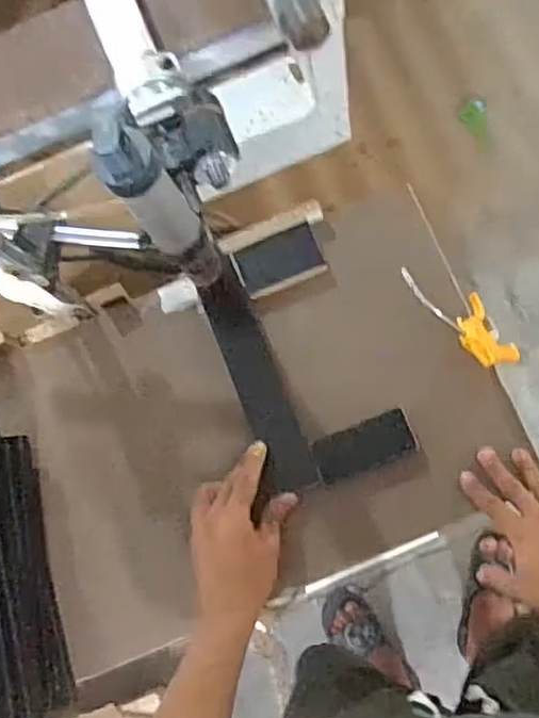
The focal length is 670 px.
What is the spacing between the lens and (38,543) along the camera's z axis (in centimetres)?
74.0

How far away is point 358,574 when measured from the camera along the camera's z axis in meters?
1.56

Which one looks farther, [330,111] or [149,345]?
[330,111]

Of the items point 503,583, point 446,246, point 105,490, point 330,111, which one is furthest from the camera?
point 446,246

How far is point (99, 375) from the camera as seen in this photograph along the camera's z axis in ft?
2.66

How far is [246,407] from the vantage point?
764 mm

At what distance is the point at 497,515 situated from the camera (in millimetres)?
661

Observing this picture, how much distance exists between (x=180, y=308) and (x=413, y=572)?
39.32 inches

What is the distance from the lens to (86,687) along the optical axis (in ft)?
2.38

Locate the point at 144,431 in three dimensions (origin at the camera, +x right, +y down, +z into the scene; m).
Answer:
(-0.146, 0.087, 0.794)

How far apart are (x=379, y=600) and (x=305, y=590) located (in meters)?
0.17

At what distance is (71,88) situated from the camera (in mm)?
1084

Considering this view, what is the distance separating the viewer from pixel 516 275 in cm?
164.9

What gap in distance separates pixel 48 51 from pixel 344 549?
851 millimetres

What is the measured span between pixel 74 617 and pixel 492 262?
1.32 meters

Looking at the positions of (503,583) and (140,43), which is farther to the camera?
(140,43)

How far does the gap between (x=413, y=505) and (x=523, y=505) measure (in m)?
0.12

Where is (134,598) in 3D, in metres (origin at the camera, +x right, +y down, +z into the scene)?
(-0.151, 0.271, 0.749)

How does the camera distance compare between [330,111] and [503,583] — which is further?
[330,111]

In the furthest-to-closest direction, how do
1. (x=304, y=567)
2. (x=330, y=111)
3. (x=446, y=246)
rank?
(x=446, y=246), (x=330, y=111), (x=304, y=567)

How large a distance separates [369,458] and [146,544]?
272 mm

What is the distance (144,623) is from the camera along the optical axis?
0.74m

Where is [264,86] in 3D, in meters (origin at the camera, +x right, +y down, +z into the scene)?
(-0.005, -0.448, 1.152)
